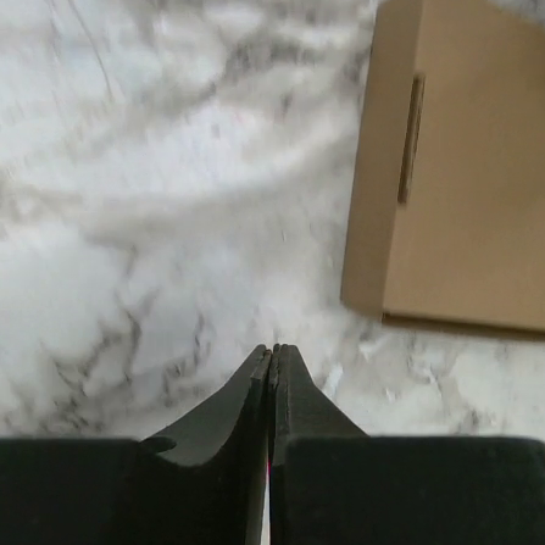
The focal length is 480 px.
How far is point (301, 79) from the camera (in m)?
0.192
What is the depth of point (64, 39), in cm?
15.5
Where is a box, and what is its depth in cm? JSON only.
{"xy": [518, 190], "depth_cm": 20.4}
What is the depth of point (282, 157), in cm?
19.1
